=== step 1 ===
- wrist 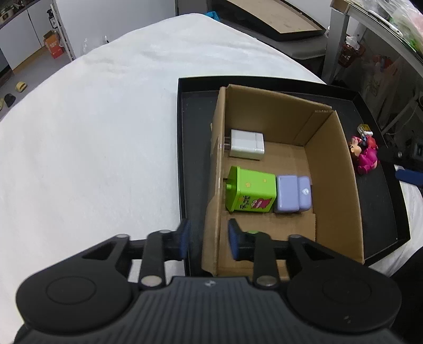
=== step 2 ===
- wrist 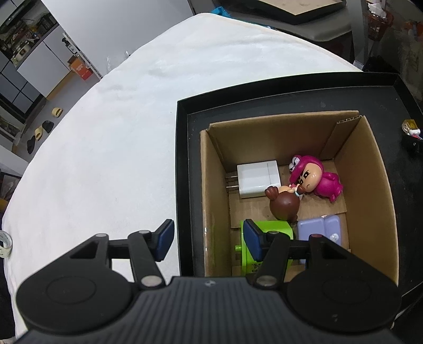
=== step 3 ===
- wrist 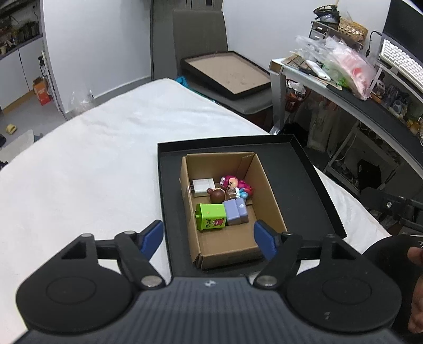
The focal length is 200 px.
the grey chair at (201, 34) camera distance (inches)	32.4
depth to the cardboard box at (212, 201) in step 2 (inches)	5.9
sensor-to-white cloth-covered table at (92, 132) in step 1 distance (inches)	11.5
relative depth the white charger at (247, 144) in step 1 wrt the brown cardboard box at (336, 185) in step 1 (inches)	2.1
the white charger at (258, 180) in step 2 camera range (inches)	8.0
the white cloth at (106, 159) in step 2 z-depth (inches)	13.0
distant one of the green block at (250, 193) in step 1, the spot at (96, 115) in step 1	spot at (96, 115) in step 1
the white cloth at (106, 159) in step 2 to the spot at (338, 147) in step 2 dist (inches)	14.3
